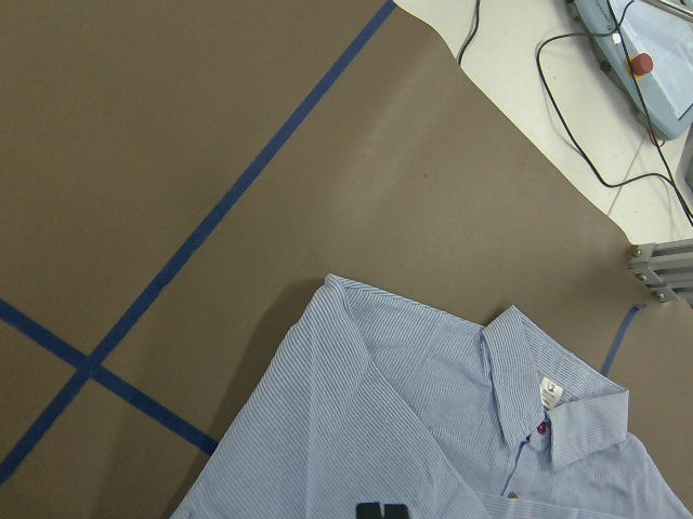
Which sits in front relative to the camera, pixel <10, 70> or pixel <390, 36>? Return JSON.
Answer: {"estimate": "pixel <10, 70>"}
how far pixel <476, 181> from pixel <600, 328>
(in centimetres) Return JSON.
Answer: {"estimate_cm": 20.6}
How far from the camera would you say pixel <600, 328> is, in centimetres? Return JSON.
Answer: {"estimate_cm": 52.1}
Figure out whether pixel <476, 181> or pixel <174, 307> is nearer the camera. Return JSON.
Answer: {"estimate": "pixel <174, 307>"}
